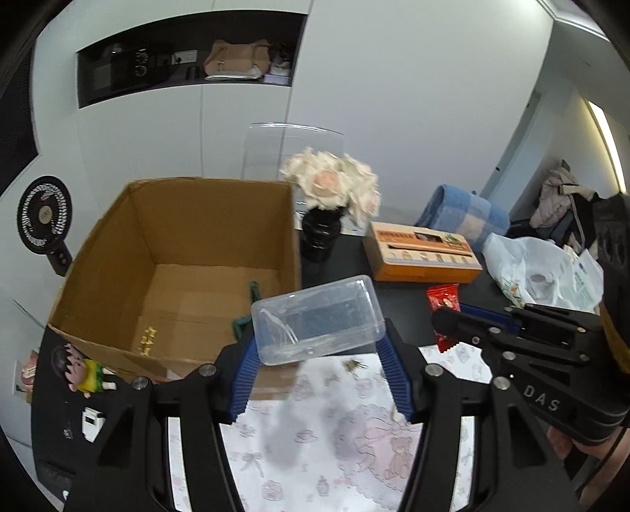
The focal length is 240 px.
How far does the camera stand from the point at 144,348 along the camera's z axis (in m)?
0.32

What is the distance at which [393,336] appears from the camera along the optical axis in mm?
96

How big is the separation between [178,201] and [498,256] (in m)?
0.90

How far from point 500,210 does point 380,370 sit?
911mm

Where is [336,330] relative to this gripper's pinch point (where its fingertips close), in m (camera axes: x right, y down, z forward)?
(0.006, -0.007, -0.038)

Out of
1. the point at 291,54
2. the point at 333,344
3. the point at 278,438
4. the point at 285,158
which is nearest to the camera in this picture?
the point at 333,344

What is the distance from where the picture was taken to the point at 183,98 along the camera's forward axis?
0.82 meters

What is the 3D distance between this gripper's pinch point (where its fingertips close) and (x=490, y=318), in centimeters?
11.6

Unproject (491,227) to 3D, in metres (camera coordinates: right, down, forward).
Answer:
(0.744, -0.140, 0.862)

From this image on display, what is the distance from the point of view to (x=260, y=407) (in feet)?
1.08

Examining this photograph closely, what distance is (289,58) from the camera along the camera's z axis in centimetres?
83.3

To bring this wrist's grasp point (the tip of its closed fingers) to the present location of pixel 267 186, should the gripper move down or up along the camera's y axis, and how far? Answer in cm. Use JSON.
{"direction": "up", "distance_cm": 14.8}

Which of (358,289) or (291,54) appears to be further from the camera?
(291,54)

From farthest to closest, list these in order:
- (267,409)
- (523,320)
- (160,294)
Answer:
(160,294), (267,409), (523,320)

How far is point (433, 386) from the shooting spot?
0.07 m

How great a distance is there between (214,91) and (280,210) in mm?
938

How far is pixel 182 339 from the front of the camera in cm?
35.7

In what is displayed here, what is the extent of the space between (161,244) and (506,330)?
0.53 meters

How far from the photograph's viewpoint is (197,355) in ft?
1.14

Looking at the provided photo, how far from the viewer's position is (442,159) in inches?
50.21

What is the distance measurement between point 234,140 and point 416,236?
3.251ft

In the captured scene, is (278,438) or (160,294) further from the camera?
(160,294)

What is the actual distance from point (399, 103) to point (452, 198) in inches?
24.05

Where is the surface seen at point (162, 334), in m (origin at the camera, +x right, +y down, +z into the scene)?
(-0.284, 0.134, 0.351)

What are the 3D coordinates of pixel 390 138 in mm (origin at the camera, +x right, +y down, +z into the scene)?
(380, -661, 1161)

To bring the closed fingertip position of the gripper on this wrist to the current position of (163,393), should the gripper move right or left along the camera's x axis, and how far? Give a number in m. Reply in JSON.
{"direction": "left", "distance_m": 0.053}

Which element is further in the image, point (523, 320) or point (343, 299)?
point (523, 320)
